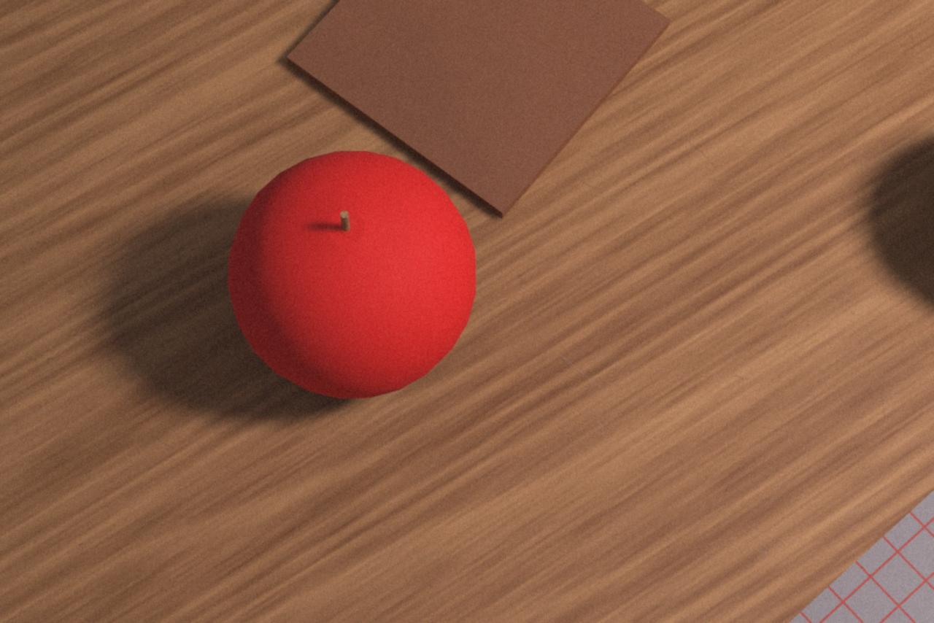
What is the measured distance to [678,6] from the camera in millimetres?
662

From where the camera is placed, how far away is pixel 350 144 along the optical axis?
0.640 m

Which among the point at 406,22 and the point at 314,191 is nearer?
the point at 314,191

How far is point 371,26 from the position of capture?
65.2cm

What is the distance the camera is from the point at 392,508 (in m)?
0.591

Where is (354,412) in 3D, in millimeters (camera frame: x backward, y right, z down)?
(-603, -38, 34)

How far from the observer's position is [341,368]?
0.553m

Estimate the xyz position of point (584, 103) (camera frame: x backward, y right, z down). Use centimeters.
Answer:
(-64.0, 4.2, -7.5)

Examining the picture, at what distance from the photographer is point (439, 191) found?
1.873ft

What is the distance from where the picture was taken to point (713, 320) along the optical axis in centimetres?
61.6

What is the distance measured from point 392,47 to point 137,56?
0.309 ft

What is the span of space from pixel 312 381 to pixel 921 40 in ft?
0.876

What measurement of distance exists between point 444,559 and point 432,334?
79mm

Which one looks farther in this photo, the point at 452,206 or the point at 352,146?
the point at 352,146

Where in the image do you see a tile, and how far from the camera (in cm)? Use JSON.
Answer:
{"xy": [478, 78], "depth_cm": 64.4}

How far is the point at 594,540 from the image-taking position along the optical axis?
0.587 meters

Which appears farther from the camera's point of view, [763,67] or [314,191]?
[763,67]

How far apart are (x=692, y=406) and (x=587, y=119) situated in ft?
0.375
